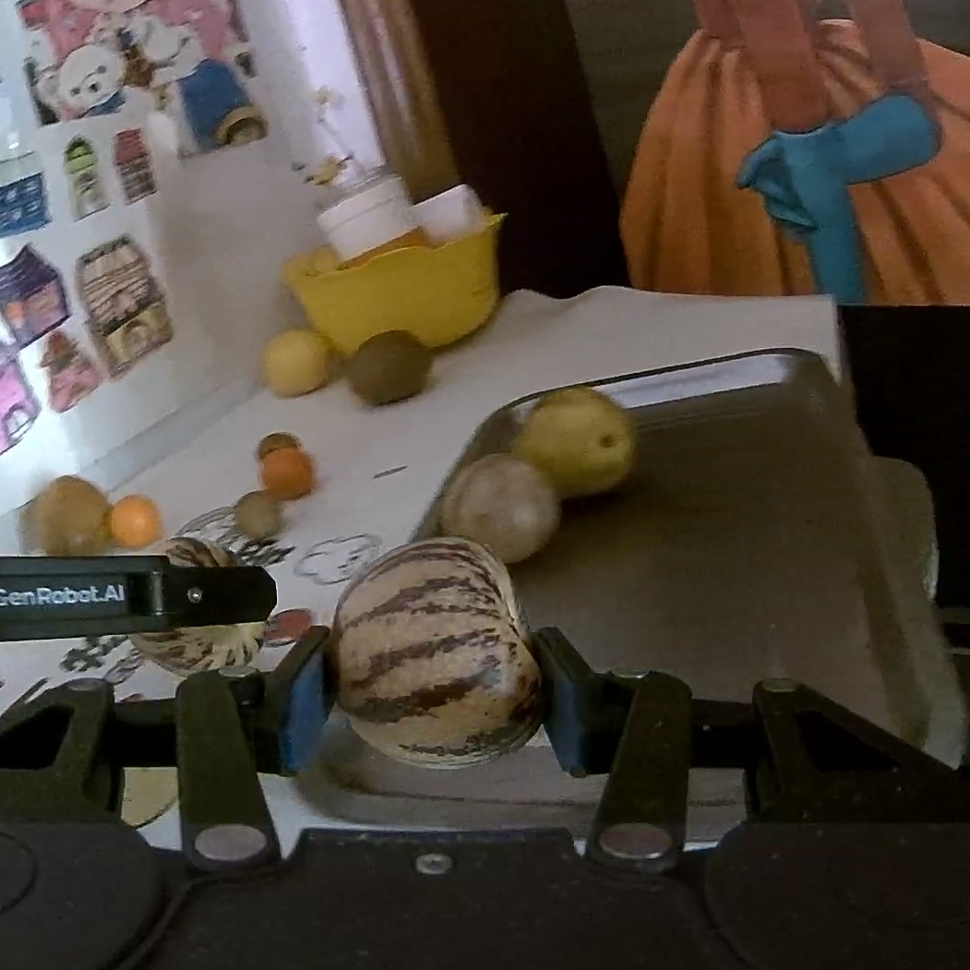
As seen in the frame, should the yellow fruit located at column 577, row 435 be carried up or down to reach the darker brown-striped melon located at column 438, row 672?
down

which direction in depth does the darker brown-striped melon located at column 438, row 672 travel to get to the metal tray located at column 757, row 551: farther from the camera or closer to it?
farther

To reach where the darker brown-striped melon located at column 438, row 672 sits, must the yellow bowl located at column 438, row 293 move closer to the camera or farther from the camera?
closer

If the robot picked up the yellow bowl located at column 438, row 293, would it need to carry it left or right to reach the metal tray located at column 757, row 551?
right

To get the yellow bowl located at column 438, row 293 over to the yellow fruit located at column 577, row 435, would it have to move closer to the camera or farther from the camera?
closer

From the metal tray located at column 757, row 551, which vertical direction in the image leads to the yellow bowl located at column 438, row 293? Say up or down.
up

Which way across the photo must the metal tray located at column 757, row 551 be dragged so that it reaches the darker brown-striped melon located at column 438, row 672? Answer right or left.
left

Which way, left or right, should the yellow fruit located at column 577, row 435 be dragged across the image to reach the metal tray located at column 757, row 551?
right

